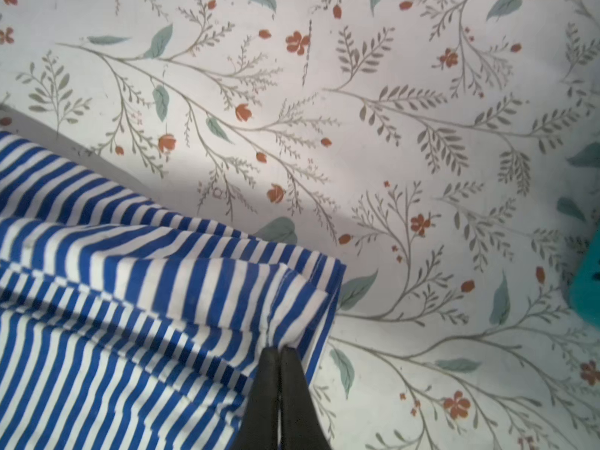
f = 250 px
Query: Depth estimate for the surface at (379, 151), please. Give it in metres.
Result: 0.173
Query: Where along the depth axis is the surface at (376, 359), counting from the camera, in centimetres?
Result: 16.2
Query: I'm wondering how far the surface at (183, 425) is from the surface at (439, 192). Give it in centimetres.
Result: 20.3
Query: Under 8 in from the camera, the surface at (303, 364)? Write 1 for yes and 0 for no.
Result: 1
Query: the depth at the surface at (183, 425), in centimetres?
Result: 13.4
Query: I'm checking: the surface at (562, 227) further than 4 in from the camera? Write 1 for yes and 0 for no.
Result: 1
